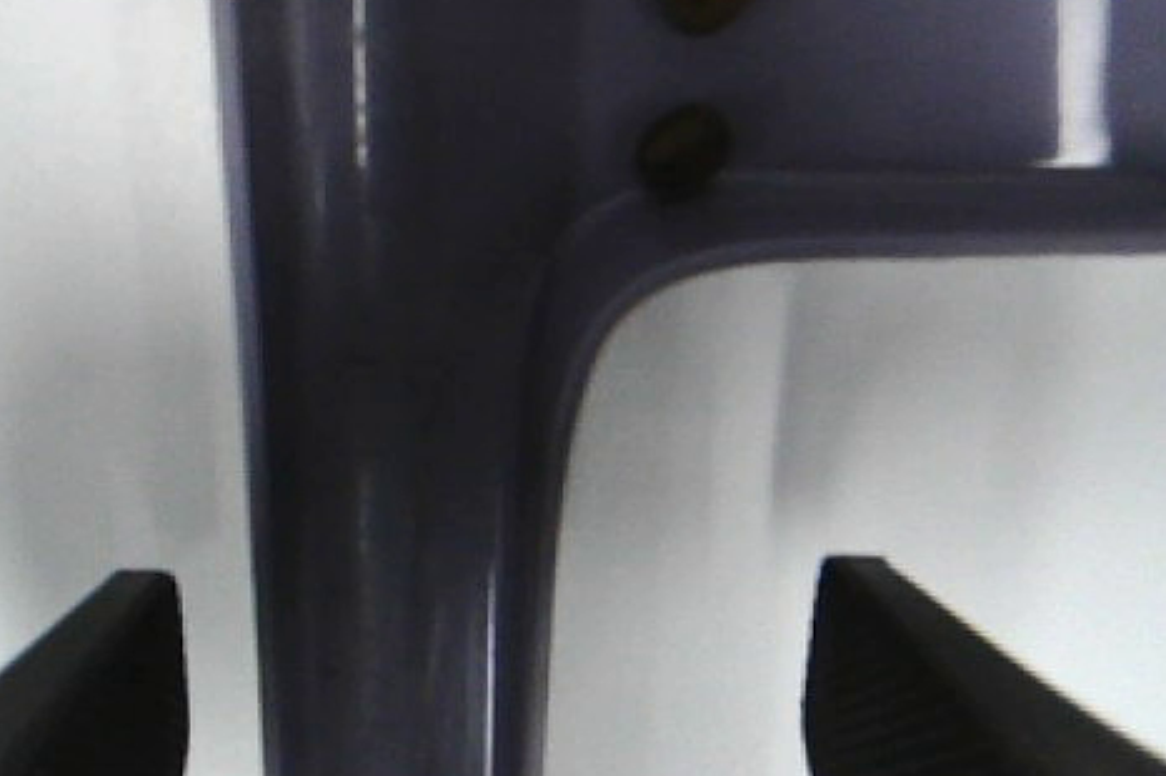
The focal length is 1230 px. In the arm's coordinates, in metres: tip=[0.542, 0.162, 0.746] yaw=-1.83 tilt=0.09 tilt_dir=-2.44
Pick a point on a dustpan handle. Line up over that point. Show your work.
Dustpan handle: pixel (384, 536)
Spot straight below the gripper: (473, 531)
Gap right in the picture: about -0.010 m
Gap up in the picture: about -0.001 m
Picture right, in the arm's axes = (cos(yaw), sin(yaw)) = (cos(-1.83), sin(-1.83)) = (-0.256, -0.967)
Picture up, in the arm's axes = (-sin(yaw), cos(yaw)) = (0.967, -0.256)
Move = gap right * picture right + gap up * picture up = -0.010 * (-0.256, -0.967) + (-0.001) * (0.967, -0.256) = (0.002, 0.010) m
Target = tip + move = (0.542, 0.162) + (0.002, 0.010) = (0.544, 0.172) m
Length of the move = sqrt(0.002^2 + 0.010^2) = 0.010 m
Lined up before moving (within 0.02 m)? 0.010 < 0.02, so yes
